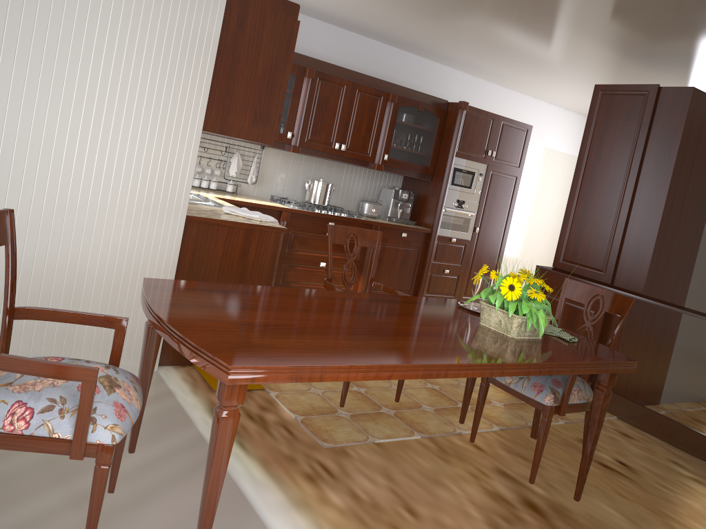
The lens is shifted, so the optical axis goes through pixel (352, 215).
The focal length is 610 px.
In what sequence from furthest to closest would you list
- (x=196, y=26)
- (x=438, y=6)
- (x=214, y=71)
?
(x=438, y=6) → (x=214, y=71) → (x=196, y=26)

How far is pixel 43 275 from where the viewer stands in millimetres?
2400

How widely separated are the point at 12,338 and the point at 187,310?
1.12 meters

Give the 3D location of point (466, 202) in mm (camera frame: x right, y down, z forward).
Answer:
(1105, -126, 5936)

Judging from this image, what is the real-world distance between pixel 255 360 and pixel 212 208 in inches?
96.7

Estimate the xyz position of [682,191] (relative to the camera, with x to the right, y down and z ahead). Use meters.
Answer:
(2.21, -0.17, 4.08)

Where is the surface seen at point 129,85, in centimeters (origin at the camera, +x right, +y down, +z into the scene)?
(-95, -55, 258)

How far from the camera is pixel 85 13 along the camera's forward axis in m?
2.31

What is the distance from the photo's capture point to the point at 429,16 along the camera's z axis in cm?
453

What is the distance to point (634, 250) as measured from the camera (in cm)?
413

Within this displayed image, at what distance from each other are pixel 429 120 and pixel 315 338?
4.28 m

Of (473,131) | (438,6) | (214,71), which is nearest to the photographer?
(214,71)

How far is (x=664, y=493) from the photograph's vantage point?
116 inches

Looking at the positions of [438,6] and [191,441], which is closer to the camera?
[191,441]

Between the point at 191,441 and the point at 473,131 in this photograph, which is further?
the point at 473,131

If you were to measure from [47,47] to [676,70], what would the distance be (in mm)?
4310

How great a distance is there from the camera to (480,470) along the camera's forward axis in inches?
110

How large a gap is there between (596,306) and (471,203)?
81.2 inches

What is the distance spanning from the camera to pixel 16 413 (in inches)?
52.6

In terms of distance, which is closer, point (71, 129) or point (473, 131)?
point (71, 129)

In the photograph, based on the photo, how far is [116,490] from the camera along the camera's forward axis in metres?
2.07

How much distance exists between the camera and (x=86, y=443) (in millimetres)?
1351

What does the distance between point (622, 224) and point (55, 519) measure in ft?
12.2
